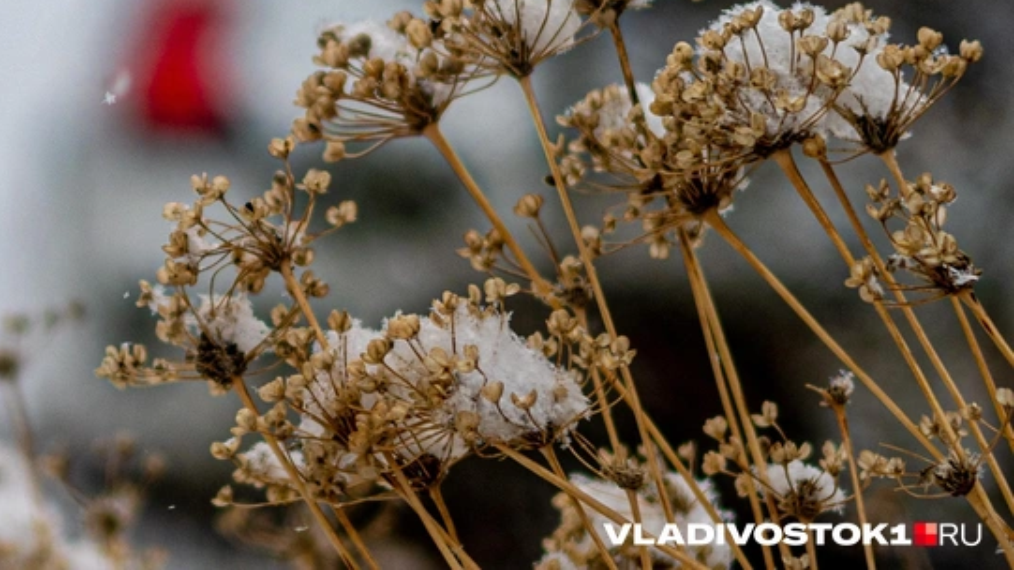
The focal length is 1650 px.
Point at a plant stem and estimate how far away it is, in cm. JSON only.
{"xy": [595, 284], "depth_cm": 27.7}
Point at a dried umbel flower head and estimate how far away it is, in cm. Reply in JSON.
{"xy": [413, 400], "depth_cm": 26.5}
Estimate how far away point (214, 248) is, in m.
0.28
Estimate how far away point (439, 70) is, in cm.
26.8
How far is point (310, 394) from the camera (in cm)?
26.6
